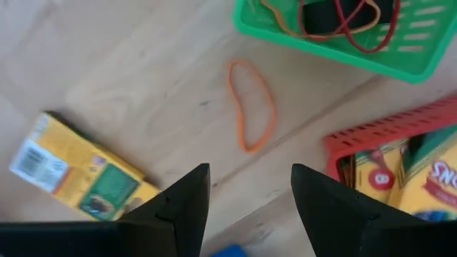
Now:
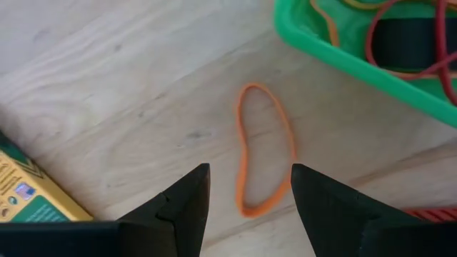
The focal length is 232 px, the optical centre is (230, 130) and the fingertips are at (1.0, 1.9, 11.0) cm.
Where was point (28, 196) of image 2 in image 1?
[102, 164]
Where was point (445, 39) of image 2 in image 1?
[341, 9]
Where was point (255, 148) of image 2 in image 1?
[246, 103]
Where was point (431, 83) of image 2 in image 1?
[343, 40]
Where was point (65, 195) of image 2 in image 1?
[123, 162]
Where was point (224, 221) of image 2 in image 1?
[234, 160]
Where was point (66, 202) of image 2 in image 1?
[126, 165]
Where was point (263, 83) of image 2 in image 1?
[242, 60]
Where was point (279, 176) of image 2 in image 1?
[265, 121]
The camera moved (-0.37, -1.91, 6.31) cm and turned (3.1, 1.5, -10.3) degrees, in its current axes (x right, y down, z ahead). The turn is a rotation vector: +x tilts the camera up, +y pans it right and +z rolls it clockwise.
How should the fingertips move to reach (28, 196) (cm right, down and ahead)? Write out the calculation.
In image 1: (102, 164)
Lens distortion: small
With the camera's turn undone = (102, 164) rotated by (-3.1, -1.5, 10.3) degrees = (88, 153)
Disparity in x = 88 - 28 = 60 px
Pixels from centre = 88 - 230 = -142 px
Depth = (focal length × move right - pixels from centre × move ahead) / disparity = (232 × (-0.37) - (-142) × 6.31) / 60 = (-85.84 - (-896.02)) / 60 = 810.18 / 60 = 13.5 cm
Right of the camera ≈ -12.0 cm
Down from the camera ≈ 3.9 cm
Offset = (right, down, depth) - fingertips = (-12.0, 3.9, 13.5) - (1.0, 1.9, 11.0) = (-13.0, 2.0, 2.5) cm
Between the fingers? no
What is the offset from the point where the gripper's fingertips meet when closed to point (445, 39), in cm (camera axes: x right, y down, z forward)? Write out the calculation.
In image 1: (341, 9)
Lens distortion: small
With the camera's turn undone = (341, 9) rotated by (-3.1, -1.5, 10.3) degrees = (349, 46)
Disparity in x = 349 - 445 = -96 px
Pixels from centre = 349 - 230 = 119 px
Depth = (focal length × move right - pixels from centre × move ahead) / disparity = (232 × (-0.37) - 119 × 6.31) / (-96) = (-85.84 - 750.89) / (-96) = -836.73 / (-96) = 8.7 cm
Right of the camera = (x - centre x) × depth / focal length = (445 - 230) × 8.7 / 232 = 8.1 cm
Down from the camera = (y - centre y) × depth / focal length = (39 - 130) × 8.7 / 232 = -3.4 cm
Offset = (right, down, depth) - fingertips = (8.1, -3.4, 8.7) - (1.0, 1.9, 11.0) = (7.1, -5.3, -2.3) cm
Between the fingers? no
